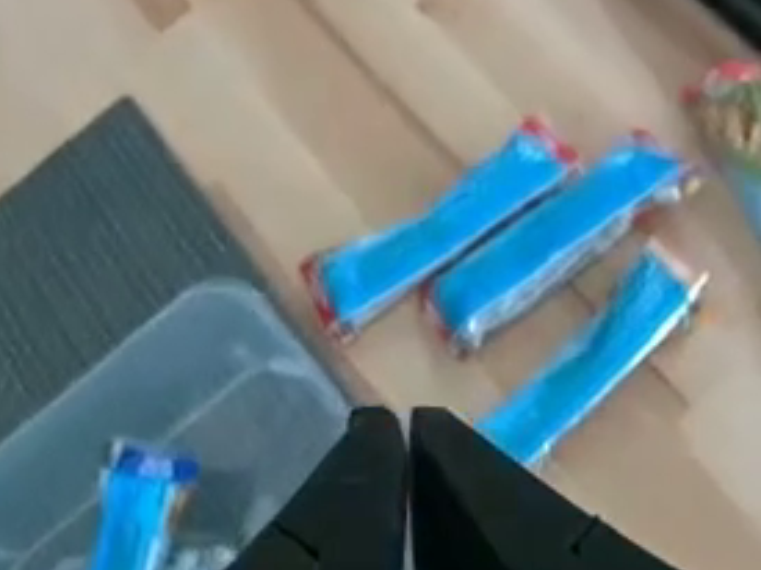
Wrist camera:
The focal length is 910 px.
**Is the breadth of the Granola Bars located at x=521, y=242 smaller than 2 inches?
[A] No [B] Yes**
B

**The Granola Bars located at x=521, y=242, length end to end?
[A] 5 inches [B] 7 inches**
A

